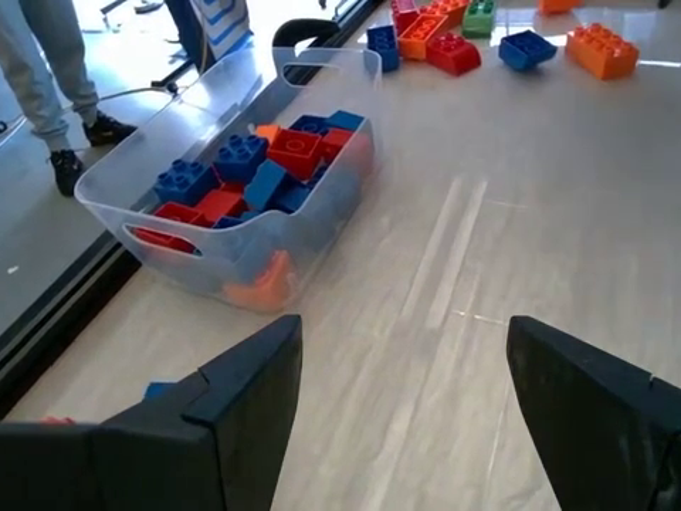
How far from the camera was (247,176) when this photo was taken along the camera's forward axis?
32.8cm

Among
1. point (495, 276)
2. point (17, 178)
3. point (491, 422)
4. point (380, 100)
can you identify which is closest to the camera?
point (491, 422)

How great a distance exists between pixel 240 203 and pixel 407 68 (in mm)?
269

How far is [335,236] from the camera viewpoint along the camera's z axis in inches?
12.78

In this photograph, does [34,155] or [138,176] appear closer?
[138,176]

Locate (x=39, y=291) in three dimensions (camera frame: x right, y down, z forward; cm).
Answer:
(-108.3, 13.0, 166.1)

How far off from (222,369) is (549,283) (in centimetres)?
23.8

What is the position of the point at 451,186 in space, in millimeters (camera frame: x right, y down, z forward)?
(83, -51, 341)

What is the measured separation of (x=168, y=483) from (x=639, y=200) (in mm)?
334

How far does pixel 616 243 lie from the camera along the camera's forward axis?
0.909ft

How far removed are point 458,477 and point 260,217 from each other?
15.9cm

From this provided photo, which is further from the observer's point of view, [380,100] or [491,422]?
[380,100]

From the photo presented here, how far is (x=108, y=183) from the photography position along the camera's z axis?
0.30 metres

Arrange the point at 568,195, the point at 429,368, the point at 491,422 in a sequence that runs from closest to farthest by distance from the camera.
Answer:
the point at 491,422, the point at 429,368, the point at 568,195

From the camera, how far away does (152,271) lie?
0.34 m

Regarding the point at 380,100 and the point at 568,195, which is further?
the point at 380,100

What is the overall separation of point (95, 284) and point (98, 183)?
2.76 inches

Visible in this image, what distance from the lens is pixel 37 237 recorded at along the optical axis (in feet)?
6.20

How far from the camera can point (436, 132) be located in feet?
1.29

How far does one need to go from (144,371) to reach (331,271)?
0.13 meters

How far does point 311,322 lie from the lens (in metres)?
0.28

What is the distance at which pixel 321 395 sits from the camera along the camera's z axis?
0.25 m

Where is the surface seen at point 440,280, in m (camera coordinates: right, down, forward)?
(0.062, 0.015, 0.283)
